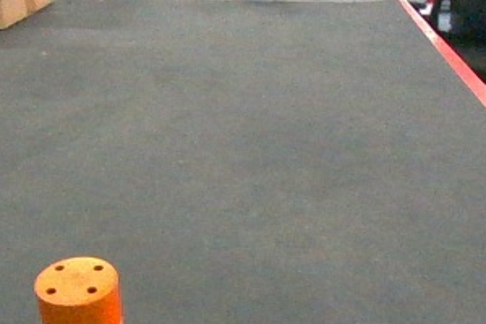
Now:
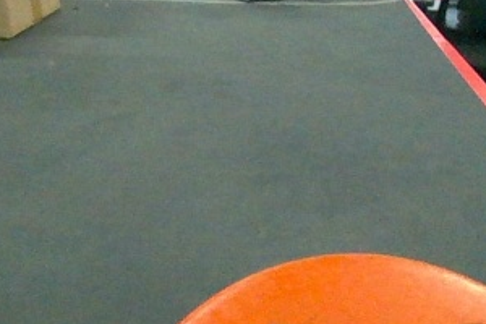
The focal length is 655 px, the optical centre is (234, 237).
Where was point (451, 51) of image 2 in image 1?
[443, 46]
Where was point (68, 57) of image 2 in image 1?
[61, 48]
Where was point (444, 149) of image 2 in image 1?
[436, 138]
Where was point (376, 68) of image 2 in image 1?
[369, 61]
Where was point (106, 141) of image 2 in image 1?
[98, 127]
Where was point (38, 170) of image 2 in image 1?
[29, 154]
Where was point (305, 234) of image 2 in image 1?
[296, 215]
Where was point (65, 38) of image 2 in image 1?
[58, 29]
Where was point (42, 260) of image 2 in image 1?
[33, 237]
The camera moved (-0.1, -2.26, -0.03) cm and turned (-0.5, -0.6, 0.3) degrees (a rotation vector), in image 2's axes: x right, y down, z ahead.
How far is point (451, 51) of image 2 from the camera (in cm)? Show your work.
Same point in image 1: (443, 46)
Lens distortion: small
Without the rotation = (443, 46) rotated by (0.5, 0.6, -0.3) degrees = (450, 38)
Shift in y = 38 − 51 = -13 px
Pixels from centre = 38 − 237 = -199 px
Depth = (focal length × move down − pixels from centre × move ahead) ÷ shift = (655 × (-2.26) − (-199) × (-0.03)) ÷ (-13) = (-1480.3 − 5.97) ÷ (-13) = -1486.27 ÷ (-13) = 114.3 cm
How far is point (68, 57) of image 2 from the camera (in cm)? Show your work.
Same point in image 1: (61, 48)
Lens distortion: small
Without the rotation = (61, 48) rotated by (0.5, 0.6, -0.3) degrees = (67, 43)
Shift in y = 43 − 57 = -14 px
Pixels from centre = 43 − 237 = -194 px
Depth = (focal length × move down − pixels from centre × move ahead) ÷ shift = (655 × (-2.26) − (-194) × (-0.03)) ÷ (-14) = (-1480.3 − 5.82) ÷ (-14) = -1486.12 ÷ (-14) = 106.2 cm
